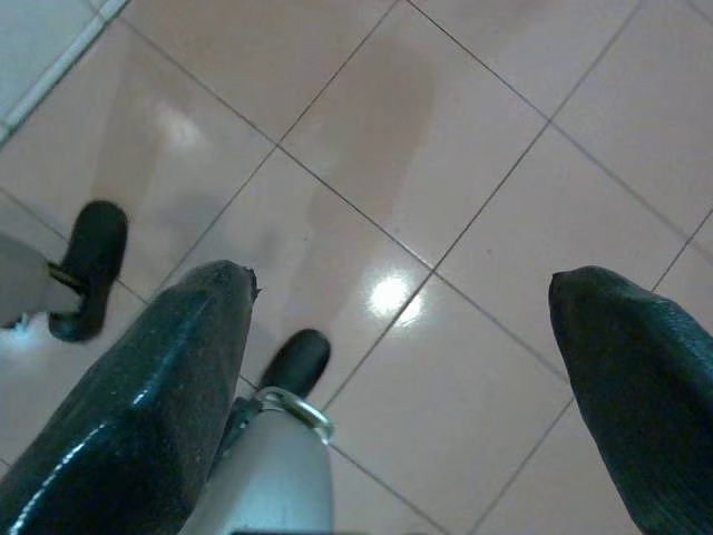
Question: I want the one farther from the camera, the spot at (538, 129) or the spot at (216, 409).
Answer: The spot at (538, 129)

Question: How far away from the viewer does the spot at (552, 70) sit?
Answer: 67.7 cm

Question: Estimate the camera's range to the spot at (215, 158).
Answer: 63.0 cm

Question: Depth of the spot at (685, 365) from the viewer?
Answer: 6.2 cm

Question: What's the distance to the spot at (617, 456) from the camera position?
Answer: 7.5 cm

Question: What is the distance between the spot at (617, 456) and the spot at (685, 365), measured point to point?
Answer: 2.3 cm

